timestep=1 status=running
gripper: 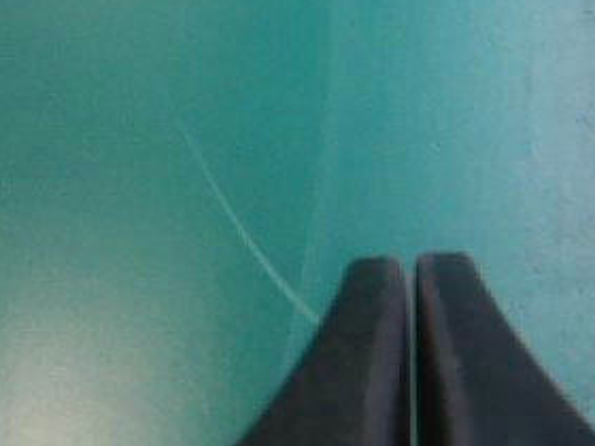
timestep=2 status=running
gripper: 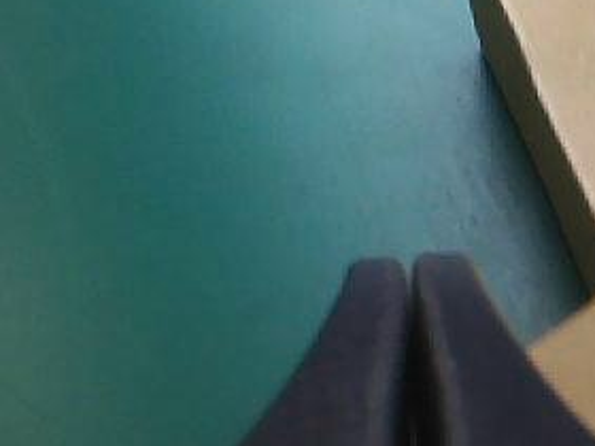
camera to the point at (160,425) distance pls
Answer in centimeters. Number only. 50.1
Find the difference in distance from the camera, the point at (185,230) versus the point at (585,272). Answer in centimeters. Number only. 8.6
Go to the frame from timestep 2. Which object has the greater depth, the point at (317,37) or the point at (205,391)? point at (317,37)
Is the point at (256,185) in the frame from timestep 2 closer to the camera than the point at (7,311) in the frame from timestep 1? No
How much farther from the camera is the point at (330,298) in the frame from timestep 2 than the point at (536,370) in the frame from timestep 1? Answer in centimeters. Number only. 41.6
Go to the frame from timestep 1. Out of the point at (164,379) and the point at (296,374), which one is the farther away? point at (164,379)
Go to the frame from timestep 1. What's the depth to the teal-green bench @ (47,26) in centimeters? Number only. 37.2
